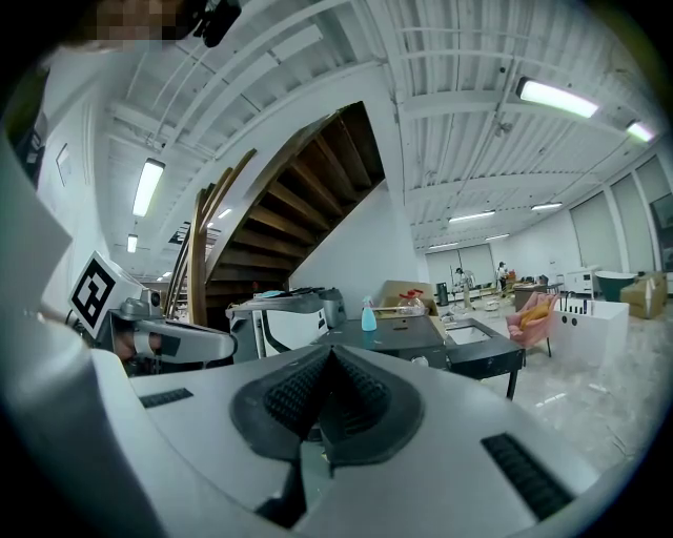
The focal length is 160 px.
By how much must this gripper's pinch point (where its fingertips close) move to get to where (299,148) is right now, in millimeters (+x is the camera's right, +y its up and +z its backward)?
(-278, 947, -921)

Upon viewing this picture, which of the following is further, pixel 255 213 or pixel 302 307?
pixel 255 213

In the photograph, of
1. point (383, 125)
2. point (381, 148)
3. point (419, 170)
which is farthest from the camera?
point (419, 170)

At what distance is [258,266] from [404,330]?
170.4 cm

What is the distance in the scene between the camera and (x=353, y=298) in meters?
2.15

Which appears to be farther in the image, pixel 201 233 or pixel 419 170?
pixel 419 170

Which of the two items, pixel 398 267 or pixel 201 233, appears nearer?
pixel 201 233

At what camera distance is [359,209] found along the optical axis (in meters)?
2.22

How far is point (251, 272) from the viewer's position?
1.95m

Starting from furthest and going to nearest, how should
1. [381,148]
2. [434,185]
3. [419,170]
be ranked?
1. [434,185]
2. [419,170]
3. [381,148]

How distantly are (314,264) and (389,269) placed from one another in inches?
42.95

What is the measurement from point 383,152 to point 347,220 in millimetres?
1041

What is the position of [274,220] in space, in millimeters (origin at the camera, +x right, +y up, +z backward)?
(-641, 472, -1549)

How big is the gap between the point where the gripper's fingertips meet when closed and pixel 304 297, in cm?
104.8

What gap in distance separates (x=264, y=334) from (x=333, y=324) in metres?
0.86

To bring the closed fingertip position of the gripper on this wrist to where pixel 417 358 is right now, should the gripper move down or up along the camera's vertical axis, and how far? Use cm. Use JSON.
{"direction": "down", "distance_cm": 29.4}

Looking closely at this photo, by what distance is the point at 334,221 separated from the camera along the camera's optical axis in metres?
2.26

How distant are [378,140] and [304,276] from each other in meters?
2.01

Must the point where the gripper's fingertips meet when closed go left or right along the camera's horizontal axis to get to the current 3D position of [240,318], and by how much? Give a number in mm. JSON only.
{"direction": "left", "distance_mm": 670}

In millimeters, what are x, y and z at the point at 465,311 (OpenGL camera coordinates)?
(4404, -1585, -4390)

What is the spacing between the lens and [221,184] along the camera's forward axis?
1315mm

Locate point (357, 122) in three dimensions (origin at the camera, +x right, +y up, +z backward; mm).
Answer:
(197, 1371, -1196)

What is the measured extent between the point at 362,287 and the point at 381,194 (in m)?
1.38

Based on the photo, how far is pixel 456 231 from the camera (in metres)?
4.55

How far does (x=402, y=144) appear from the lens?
4.211 ft

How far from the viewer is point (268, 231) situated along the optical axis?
1.70 meters

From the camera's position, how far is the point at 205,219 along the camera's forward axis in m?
1.34
